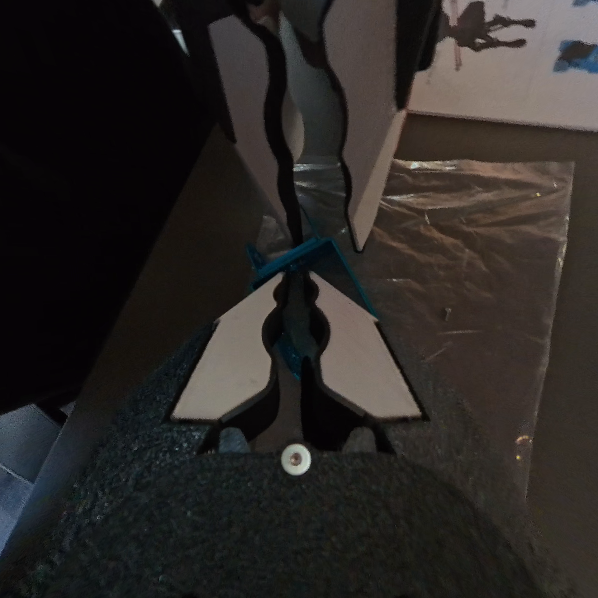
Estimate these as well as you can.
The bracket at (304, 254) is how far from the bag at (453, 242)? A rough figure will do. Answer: 9 cm
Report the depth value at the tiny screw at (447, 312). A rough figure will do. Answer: 14 cm
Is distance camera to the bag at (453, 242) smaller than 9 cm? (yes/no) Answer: no
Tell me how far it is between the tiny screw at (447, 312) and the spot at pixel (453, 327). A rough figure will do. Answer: 1 cm
